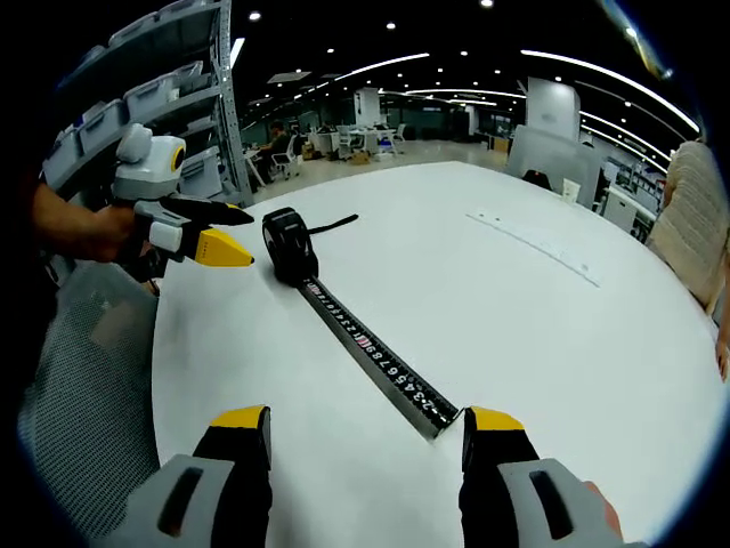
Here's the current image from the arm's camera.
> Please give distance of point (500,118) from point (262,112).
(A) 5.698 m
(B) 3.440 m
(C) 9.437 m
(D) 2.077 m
(A) 5.698 m
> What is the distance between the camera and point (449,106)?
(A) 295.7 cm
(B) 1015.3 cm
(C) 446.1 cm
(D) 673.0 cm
(C) 446.1 cm
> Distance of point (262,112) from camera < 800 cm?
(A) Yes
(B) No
(A) Yes
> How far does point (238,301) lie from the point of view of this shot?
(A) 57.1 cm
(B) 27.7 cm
(B) 27.7 cm
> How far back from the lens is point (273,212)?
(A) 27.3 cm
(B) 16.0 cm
(A) 27.3 cm
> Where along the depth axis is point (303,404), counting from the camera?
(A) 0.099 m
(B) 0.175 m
(B) 0.175 m
